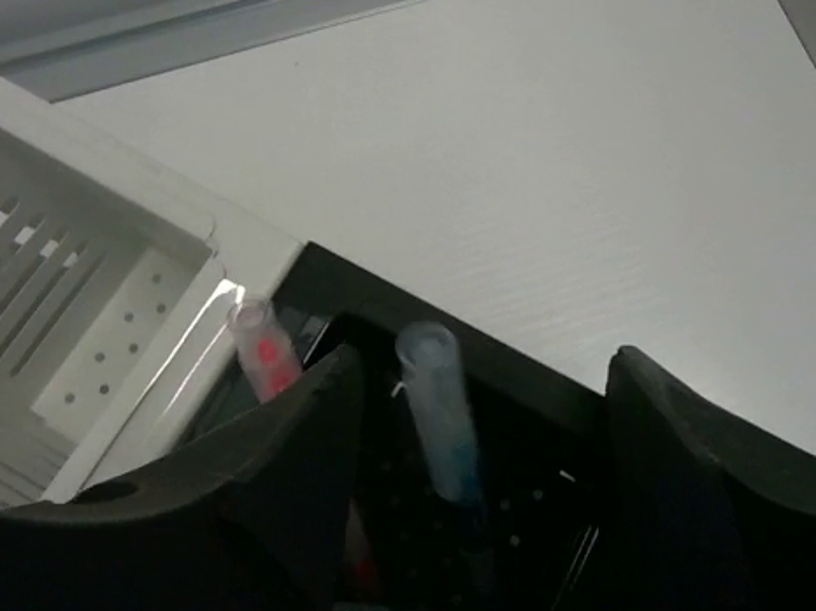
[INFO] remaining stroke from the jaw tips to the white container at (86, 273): 74 mm
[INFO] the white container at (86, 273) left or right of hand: Left
